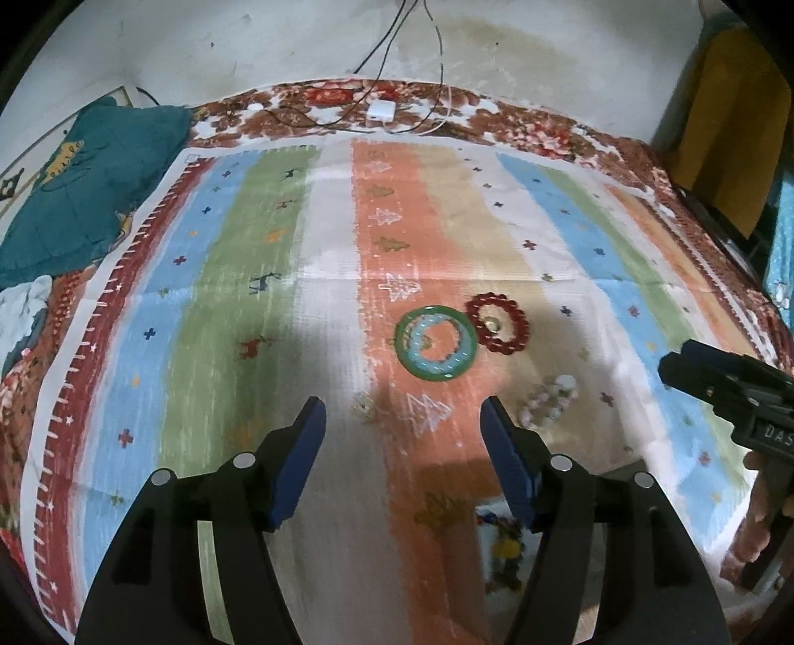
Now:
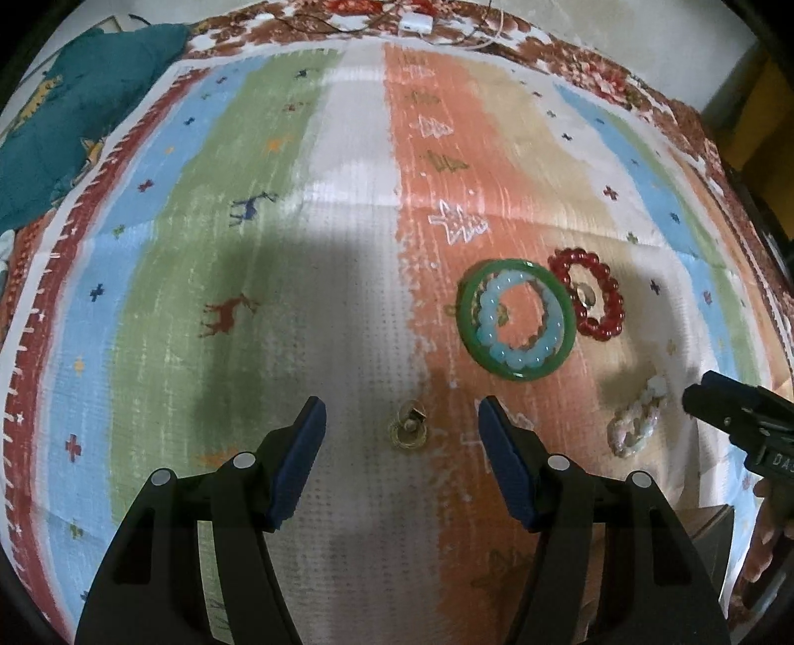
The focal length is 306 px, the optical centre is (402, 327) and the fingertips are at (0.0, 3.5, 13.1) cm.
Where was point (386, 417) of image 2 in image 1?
[349, 402]
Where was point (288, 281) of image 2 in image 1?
[291, 328]
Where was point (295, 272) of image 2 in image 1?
[295, 322]
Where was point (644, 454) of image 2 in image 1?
[557, 430]
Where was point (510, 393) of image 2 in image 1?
[432, 389]
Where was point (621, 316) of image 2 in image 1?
[526, 335]
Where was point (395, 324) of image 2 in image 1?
[355, 351]
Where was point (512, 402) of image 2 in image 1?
[433, 395]
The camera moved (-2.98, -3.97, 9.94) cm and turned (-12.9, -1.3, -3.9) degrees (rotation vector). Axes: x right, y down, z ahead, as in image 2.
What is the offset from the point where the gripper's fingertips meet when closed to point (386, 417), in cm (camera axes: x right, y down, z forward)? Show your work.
In image 1: (349, 402)
Lens distortion: small
Without the rotation = (349, 402) rotated by (12.9, 1.3, 3.9) degrees = (355, 328)
Parallax in y = 328 - 417 = -89 px
Pixels from centre = 328 - 327 = 1 px
Depth = (focal length * move down - pixels from centre * move ahead) / parallax = (306 * (-3.97) - 1 * 9.94) / (-89) = (-1214.82 - 9.94) / (-89) = -1224.76 / (-89) = 13.8 cm
Right of the camera: about -0.7 cm
Down from the camera: about 4.2 cm
From the fingertips = (right, down, depth) - fingertips = (-0.7, 4.2, 13.8) - (0.0, 3.5, 13.1) = (-0.7, 0.7, 0.7) cm
Between the fingers? yes
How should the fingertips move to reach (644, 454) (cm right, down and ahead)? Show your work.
In image 1: (557, 430)
Lens distortion: too large to triangulate
Depth by eye: about 14.8 cm
Right of the camera: about 16.9 cm
Down from the camera: about 8.8 cm
From the fingertips = (right, down, depth) - fingertips = (16.9, 8.8, 14.8) - (0.0, 3.5, 13.1) = (16.9, 5.3, 1.7) cm
Between the fingers? no
